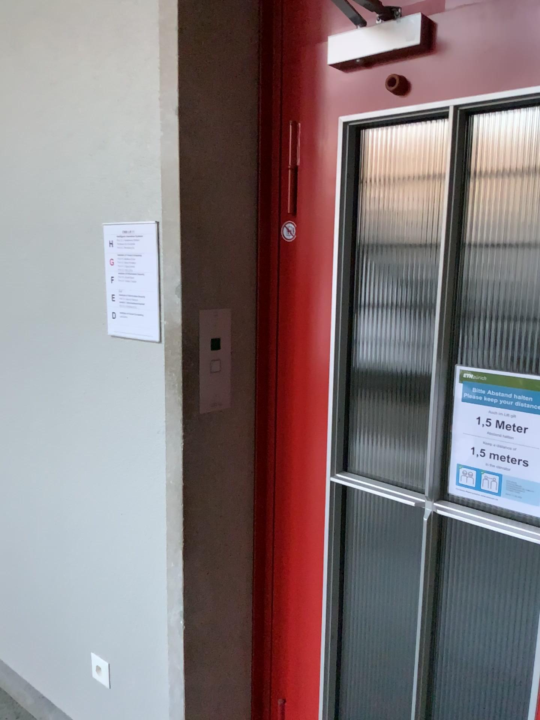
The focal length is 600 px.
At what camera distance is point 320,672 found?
1.66 metres

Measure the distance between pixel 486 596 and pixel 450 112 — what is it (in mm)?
3458

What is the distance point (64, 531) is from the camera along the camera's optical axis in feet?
6.30

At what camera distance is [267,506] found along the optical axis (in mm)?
1685

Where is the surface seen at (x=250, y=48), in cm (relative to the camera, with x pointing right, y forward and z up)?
(-5, 146, 74)

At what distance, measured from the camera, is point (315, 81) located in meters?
1.42

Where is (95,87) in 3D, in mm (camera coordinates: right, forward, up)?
(-451, 1562, 690)

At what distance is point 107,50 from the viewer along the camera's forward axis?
1.52 metres

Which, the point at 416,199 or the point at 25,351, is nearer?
the point at 25,351

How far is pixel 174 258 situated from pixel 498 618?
3.50 metres

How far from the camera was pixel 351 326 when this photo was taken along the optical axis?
6.59 feet

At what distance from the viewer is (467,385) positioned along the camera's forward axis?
1308 millimetres

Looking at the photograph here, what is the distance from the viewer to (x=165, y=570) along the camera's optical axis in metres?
1.58

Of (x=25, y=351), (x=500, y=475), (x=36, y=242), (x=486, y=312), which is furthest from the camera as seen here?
(x=486, y=312)

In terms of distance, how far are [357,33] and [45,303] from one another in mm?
1166

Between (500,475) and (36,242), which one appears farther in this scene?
(36,242)

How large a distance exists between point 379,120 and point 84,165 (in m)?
0.81

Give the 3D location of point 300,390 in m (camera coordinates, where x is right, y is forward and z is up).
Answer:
(0.08, 1.54, -0.10)

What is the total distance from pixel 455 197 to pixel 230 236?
21.3 inches

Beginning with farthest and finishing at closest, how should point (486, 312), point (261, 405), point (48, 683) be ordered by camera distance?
point (486, 312) > point (48, 683) > point (261, 405)

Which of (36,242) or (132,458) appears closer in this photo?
(132,458)

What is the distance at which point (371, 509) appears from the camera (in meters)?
2.56

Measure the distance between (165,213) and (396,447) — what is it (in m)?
1.53
